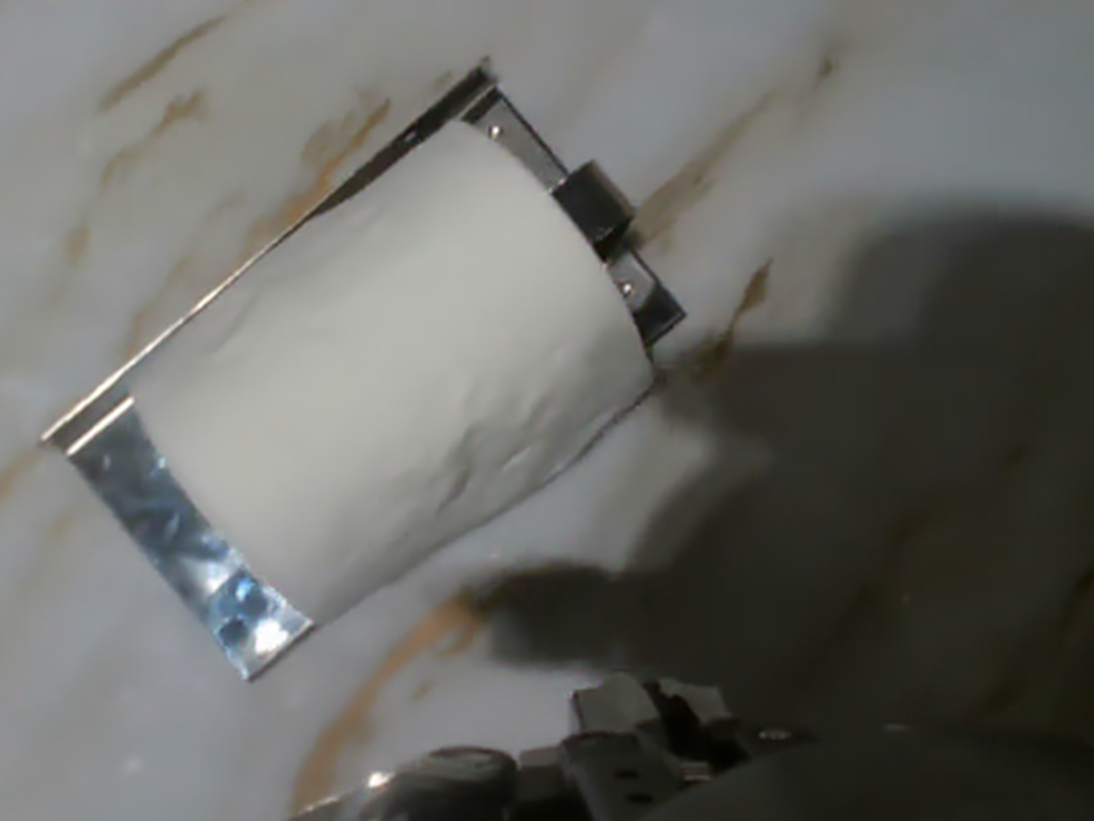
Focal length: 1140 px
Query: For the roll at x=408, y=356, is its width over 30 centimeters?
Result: No
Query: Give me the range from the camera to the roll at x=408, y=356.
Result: It's 25.9 centimeters away.
